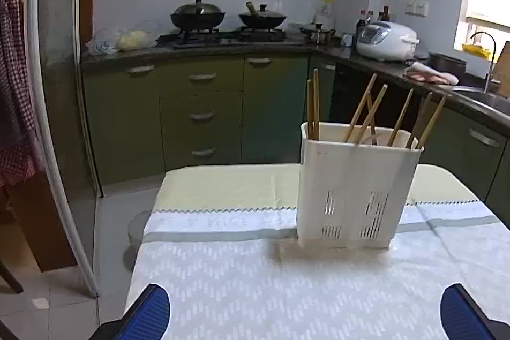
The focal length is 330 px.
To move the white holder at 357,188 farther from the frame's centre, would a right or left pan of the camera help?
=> left
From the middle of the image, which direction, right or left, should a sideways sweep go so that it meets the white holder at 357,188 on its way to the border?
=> right
